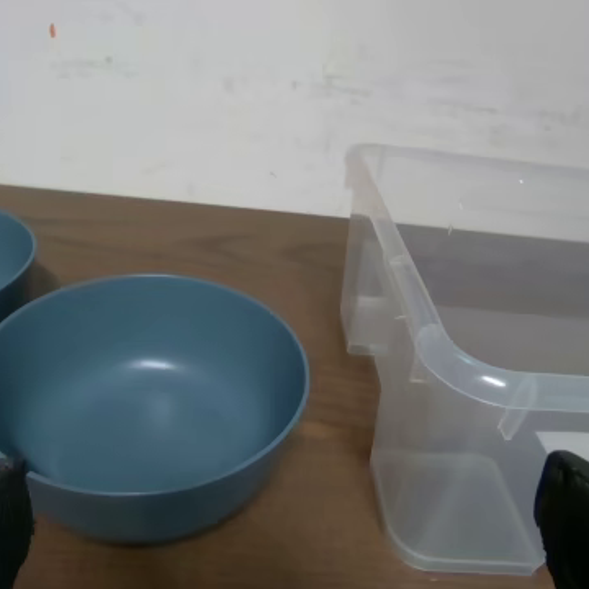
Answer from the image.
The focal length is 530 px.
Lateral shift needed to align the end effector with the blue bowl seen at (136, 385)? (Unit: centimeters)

For the blue bowl seen at (136, 385): 8.9 centimeters left.

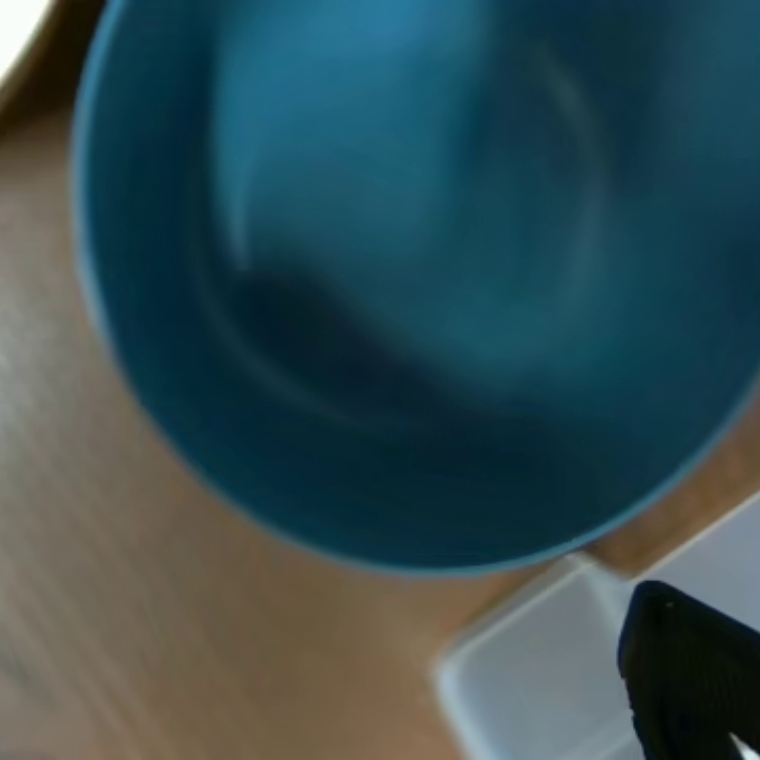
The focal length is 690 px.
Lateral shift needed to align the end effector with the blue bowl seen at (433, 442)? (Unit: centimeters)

For the blue bowl seen at (433, 442): 4.9 centimeters right.

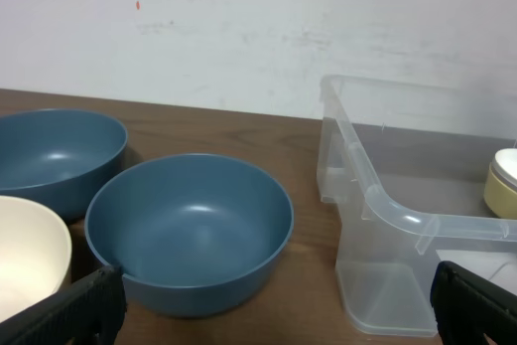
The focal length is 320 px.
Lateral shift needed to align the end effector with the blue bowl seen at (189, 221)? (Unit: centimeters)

For the blue bowl seen at (189, 221): 8.8 centimeters left.

